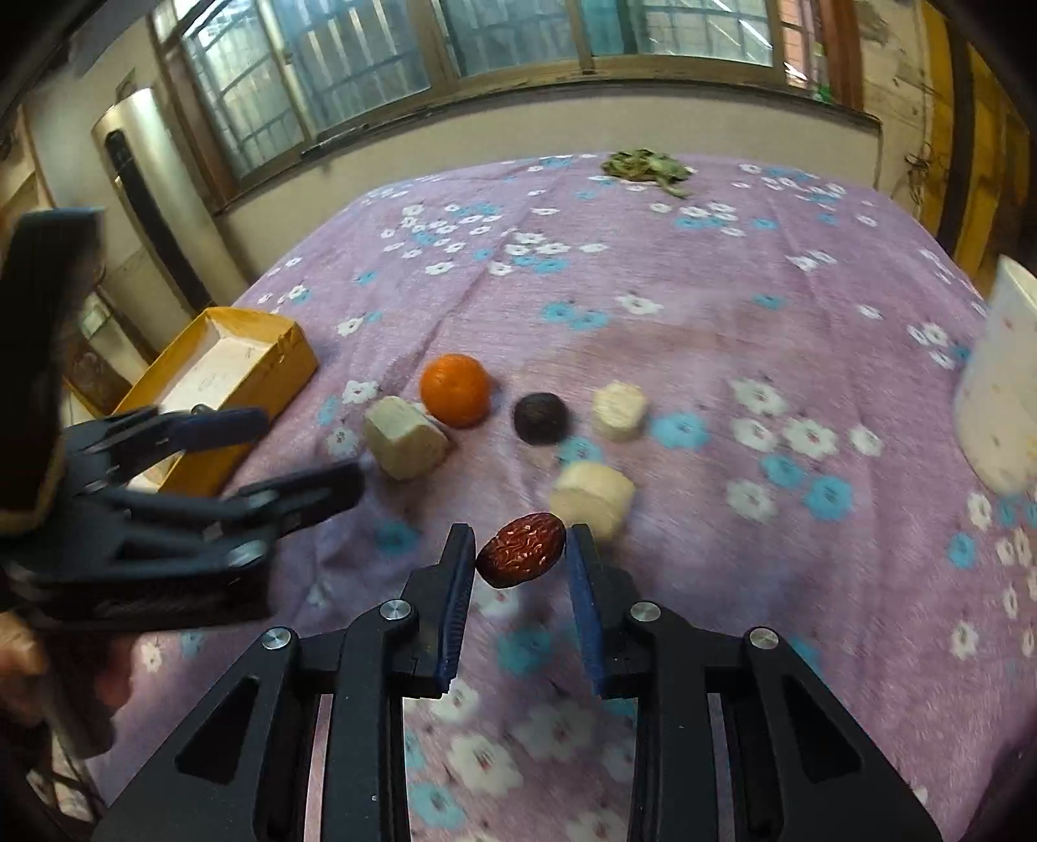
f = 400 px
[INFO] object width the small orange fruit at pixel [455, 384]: 3 centimetres
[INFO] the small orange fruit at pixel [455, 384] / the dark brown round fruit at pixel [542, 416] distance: 4 centimetres
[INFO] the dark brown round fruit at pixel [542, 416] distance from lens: 17 centimetres
